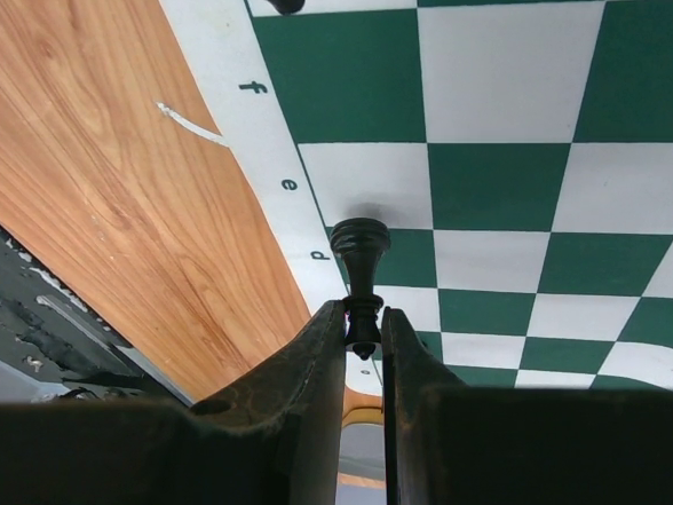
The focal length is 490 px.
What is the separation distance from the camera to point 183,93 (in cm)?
13.4

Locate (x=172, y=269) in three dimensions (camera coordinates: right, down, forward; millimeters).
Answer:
(-69, 7, 217)

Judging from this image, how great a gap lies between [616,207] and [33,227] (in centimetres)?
21.4

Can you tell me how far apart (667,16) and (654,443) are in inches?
3.75

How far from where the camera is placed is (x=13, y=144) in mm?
166

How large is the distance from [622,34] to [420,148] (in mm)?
54

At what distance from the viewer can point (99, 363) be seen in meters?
0.35

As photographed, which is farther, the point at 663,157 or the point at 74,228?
the point at 74,228

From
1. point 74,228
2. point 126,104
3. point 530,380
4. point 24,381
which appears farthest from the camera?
point 24,381

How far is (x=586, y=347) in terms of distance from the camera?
20.6 centimetres

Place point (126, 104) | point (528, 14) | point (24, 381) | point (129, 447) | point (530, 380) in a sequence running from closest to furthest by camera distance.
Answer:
point (129, 447) → point (528, 14) → point (126, 104) → point (530, 380) → point (24, 381)

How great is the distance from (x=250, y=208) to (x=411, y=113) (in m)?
0.07

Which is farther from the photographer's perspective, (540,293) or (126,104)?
(540,293)

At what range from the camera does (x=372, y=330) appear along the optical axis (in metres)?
0.14

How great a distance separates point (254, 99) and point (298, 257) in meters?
0.07

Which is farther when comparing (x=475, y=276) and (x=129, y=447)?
(x=475, y=276)

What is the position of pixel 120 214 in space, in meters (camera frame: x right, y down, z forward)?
(-0.078, -0.014, 0.188)

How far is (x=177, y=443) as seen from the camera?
0.133 ft

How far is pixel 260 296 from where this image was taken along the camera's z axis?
222 mm

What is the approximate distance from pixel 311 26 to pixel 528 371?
0.643 ft

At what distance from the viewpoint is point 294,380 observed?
0.09m

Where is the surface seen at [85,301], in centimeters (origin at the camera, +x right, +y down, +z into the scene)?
(-12.7, 2.5, 26.2)

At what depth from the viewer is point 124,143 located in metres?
0.15
